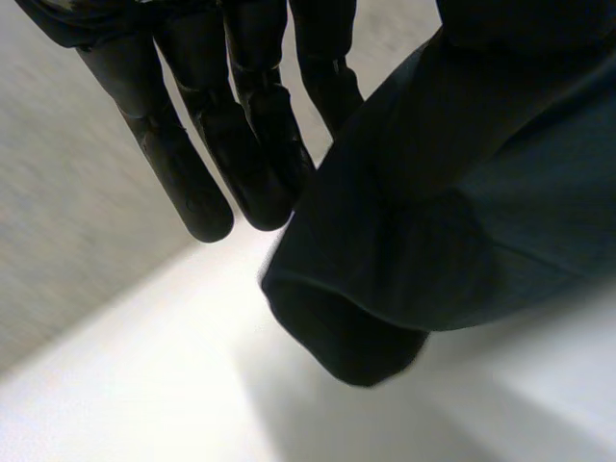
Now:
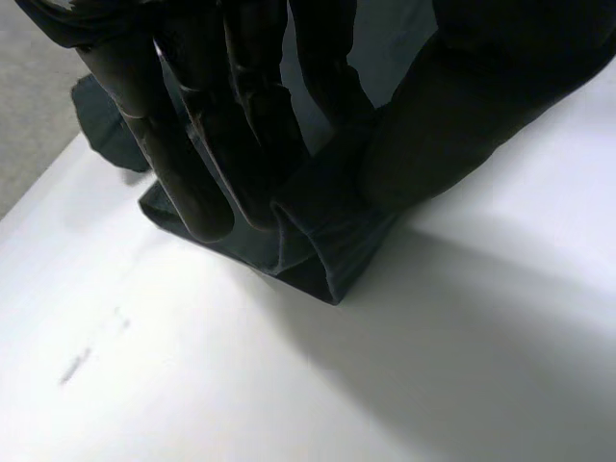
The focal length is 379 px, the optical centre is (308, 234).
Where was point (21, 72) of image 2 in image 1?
[125, 184]
